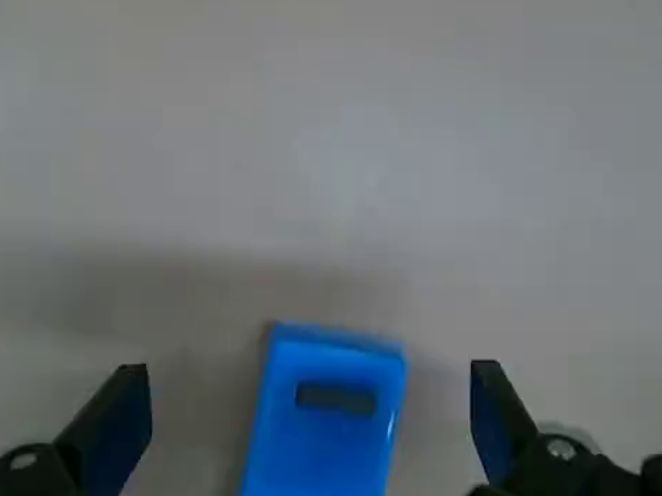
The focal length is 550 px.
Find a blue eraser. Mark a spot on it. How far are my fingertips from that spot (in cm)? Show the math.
Where the fingertips would meet: pixel (314, 365), depth ≈ 15.6 cm
Blue eraser: pixel (332, 396), depth ≈ 19.2 cm
Ahead = object depth - fingertip depth = 19.2 - 15.6 = 3.6 cm
Right of the fingertips ≈ 0.4 cm
Down from the fingertips ≈ 2.4 cm
Distance = √(ahead² + right² + down²) = √(3.6² + 0.4² + 2.4²) = 4.3 cm
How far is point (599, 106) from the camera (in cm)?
24.8
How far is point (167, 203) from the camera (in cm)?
23.1
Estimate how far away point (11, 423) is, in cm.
22.0
